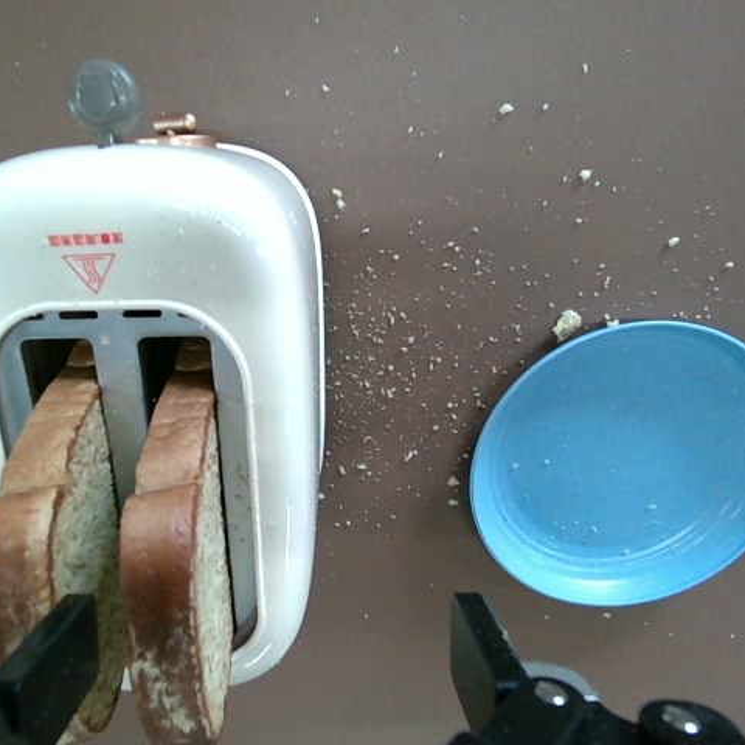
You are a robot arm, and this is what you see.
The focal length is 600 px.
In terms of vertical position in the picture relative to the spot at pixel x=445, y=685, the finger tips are further up.
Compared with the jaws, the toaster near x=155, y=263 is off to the left.
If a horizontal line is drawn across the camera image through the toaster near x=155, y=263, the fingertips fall below it.
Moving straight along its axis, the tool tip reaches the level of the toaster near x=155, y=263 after 0.035 meters.
